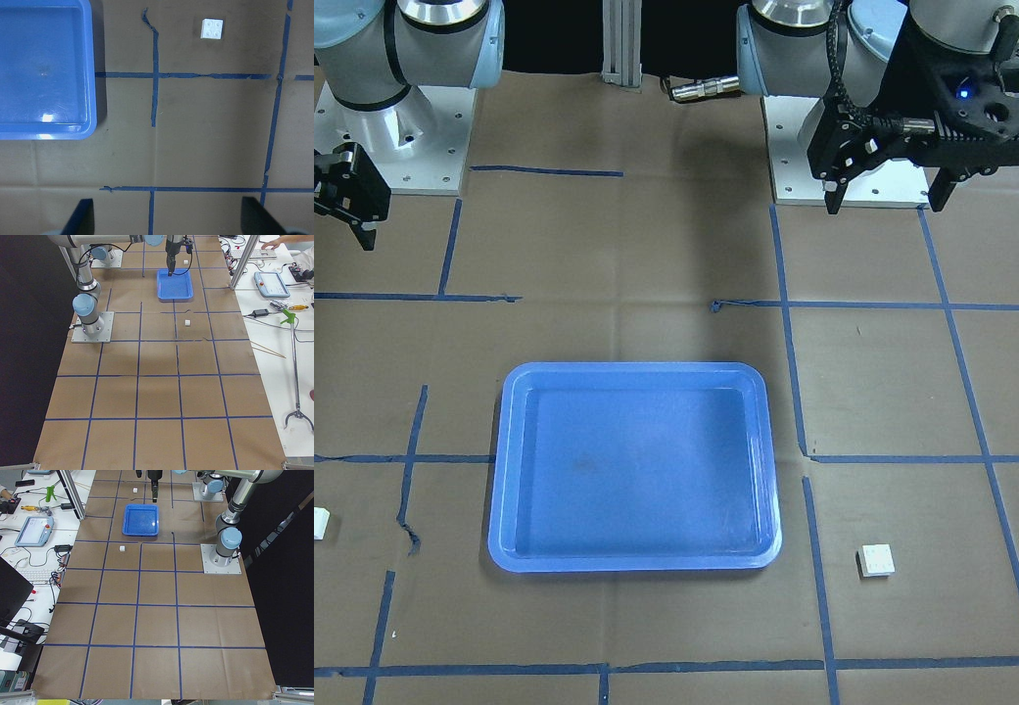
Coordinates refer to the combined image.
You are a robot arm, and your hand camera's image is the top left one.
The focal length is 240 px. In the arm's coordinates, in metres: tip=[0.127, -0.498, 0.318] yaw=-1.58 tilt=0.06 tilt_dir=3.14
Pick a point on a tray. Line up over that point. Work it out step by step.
Tray: pixel (38, 69)
Spot straight below the gripper: (154, 116)
Offset right in the image ≈ -0.220 m
Offset up in the image ≈ 0.098 m
Image right, in the arm's axes = (cos(yaw), sin(yaw)) = (cos(-1.58), sin(-1.58)) = (-0.009, -1.000)
Image up, in the arm's axes = (-sin(yaw), cos(yaw)) = (1.000, -0.009)
Move = offset right * image right + offset up * image up = -0.220 * (-0.009, -1.000) + 0.098 * (1.000, -0.009) = (0.100, 0.219) m
Goal = tip + move = (0.127, -0.498) + (0.100, 0.219) = (0.227, -0.279) m
Length of the move = sqrt(0.100^2 + 0.219^2) = 0.241 m
Lined up already (within 0.02 m)? 0.241 >= 0.02, so no
